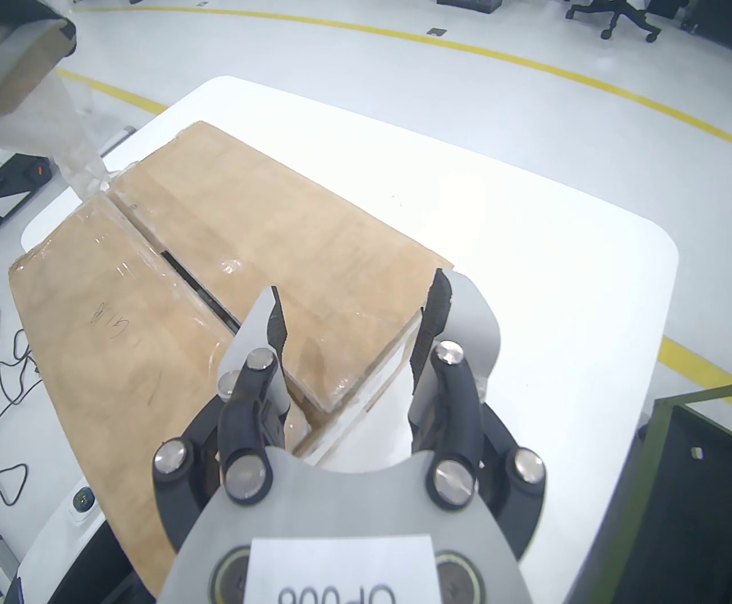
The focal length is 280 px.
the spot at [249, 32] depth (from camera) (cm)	217
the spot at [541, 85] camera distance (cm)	149
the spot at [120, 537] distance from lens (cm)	13
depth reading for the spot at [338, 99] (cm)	160
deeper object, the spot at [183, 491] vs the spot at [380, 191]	spot at [380, 191]
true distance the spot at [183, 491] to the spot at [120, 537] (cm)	13
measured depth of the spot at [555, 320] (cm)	32
